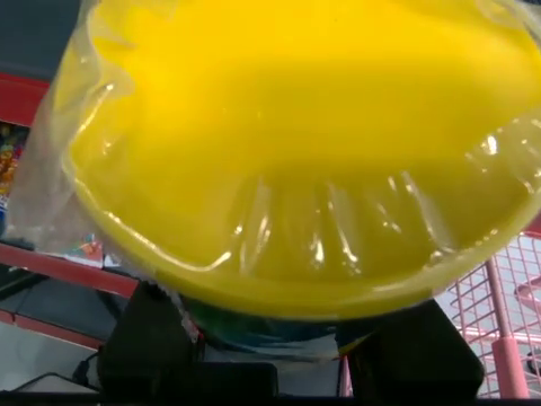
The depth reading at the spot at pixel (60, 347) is one hundred centimetres.
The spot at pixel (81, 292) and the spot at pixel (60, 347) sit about eighteen centimetres from each other.
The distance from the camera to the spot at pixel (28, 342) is one hundred centimetres.
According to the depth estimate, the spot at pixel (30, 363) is ninety-eight centimetres from the camera.
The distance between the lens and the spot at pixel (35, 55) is twenty-nine centimetres.
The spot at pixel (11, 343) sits one hundred centimetres from the camera.
